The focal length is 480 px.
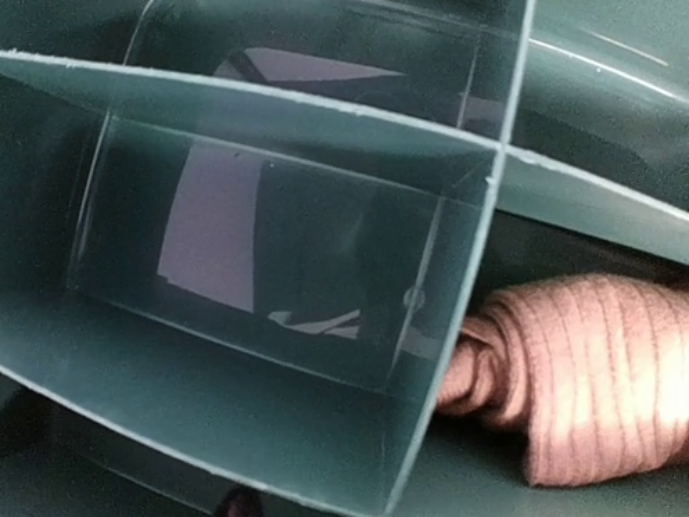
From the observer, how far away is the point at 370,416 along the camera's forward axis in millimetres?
110

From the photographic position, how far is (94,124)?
13.4 cm

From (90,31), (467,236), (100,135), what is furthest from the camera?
(100,135)

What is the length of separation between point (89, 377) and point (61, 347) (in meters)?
0.02

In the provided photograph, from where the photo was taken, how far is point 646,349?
0.09m

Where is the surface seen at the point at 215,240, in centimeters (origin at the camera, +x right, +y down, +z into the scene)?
(-3.8, -0.5, 13.7)

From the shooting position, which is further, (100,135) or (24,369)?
(100,135)

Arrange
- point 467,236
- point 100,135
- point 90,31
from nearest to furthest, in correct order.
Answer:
point 467,236
point 90,31
point 100,135

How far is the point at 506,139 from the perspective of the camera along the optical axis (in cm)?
6.2

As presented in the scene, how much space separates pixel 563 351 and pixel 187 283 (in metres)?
0.10

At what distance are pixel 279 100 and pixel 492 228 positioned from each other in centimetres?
8.1

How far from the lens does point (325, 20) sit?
0.434 feet

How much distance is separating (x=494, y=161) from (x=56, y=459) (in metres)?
0.16

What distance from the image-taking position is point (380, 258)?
133mm

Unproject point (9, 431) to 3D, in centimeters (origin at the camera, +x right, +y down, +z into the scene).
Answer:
(-10.8, 5.7, 12.0)

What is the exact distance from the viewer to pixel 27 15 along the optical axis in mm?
91

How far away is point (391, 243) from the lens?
13.3 cm

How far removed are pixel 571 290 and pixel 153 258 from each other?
117 mm

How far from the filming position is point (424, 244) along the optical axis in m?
0.13

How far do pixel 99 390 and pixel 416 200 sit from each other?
0.09 metres

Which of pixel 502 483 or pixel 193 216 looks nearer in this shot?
pixel 502 483

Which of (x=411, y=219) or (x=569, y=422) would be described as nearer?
(x=569, y=422)

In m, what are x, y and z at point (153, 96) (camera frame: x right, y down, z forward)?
(-0.039, -0.034, 0.089)
